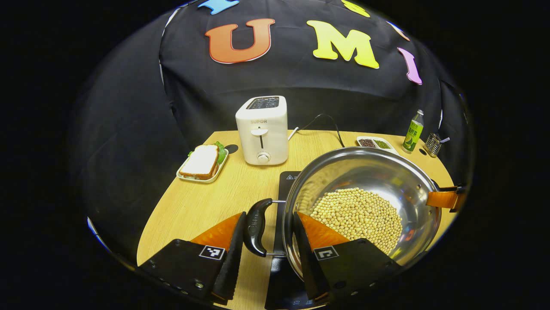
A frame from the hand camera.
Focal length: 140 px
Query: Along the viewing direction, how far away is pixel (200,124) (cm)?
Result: 57.4 centimetres.
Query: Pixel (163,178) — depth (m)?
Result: 0.485 metres.
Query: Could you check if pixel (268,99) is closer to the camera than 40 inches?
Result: Yes.
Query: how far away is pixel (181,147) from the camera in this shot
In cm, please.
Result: 57.0 centimetres.
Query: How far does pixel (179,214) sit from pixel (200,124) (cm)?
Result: 49.3 centimetres.
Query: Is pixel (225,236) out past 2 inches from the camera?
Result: Yes.
